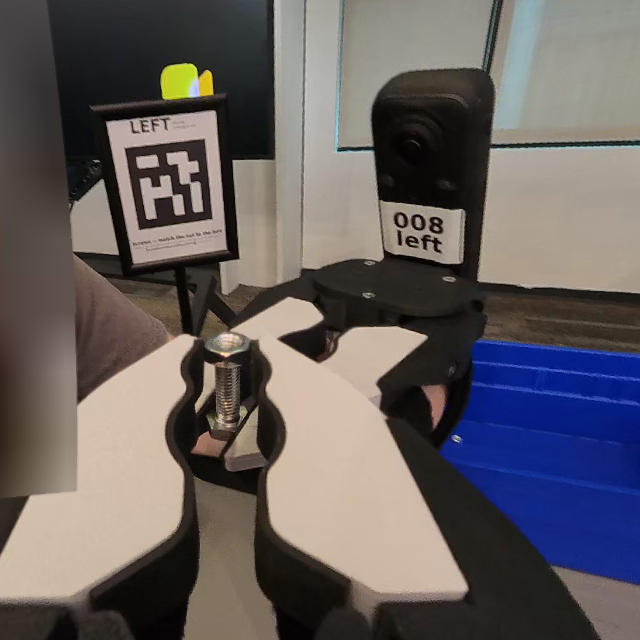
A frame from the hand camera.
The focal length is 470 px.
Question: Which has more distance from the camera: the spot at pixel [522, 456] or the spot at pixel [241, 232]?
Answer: The spot at pixel [241, 232].

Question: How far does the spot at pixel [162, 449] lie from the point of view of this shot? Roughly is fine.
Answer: 8 centimetres.

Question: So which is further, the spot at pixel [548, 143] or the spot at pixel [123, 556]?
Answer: The spot at pixel [548, 143].

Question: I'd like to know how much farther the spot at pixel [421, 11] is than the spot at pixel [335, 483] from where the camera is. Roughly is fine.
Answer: 252 centimetres.

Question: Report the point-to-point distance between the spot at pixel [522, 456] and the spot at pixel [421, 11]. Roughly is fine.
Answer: 264 centimetres.

